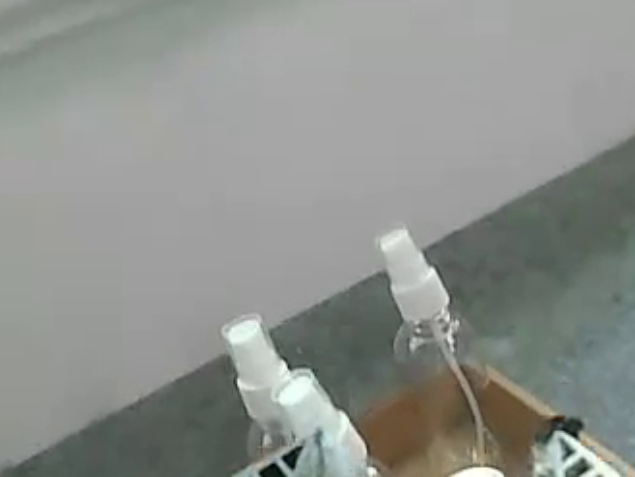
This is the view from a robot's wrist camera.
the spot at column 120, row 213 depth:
51.4 centimeters.
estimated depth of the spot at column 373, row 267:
61.3 centimeters.
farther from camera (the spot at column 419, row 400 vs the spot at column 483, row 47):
The spot at column 483, row 47.
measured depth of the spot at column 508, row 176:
63.9 centimeters.
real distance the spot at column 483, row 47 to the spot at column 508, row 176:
10.0 centimeters.
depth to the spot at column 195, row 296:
55.8 centimeters.
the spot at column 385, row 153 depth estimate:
58.4 centimeters.
